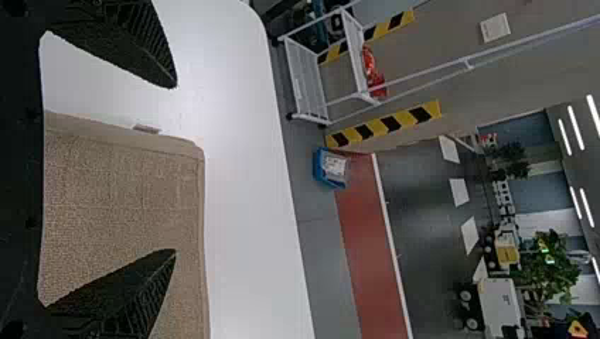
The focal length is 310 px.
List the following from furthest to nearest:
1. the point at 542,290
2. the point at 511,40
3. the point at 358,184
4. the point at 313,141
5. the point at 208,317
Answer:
the point at 542,290
the point at 358,184
the point at 313,141
the point at 511,40
the point at 208,317

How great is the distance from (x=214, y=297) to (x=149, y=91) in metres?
0.227

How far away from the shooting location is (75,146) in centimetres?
24.1

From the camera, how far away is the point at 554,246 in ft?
25.460

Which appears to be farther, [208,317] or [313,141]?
[313,141]

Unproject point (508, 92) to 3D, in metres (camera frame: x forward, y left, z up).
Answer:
(1.608, -1.105, 0.402)

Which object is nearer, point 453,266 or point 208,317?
point 208,317

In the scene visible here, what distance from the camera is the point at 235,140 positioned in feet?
1.294

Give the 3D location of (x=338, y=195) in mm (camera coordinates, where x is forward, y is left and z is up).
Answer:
(2227, -280, -199)

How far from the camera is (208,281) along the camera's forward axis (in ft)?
1.049

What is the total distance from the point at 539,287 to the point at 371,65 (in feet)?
24.796

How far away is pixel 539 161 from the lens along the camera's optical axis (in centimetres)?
1203.2

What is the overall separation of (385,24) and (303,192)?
1217 millimetres

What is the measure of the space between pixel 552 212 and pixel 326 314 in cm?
1411.5

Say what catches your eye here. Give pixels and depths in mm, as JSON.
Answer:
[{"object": "tabletop", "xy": [241, 141], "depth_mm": 401}]

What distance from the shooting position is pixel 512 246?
276.18 inches

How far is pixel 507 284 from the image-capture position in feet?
13.736

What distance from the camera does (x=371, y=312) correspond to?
2234 mm
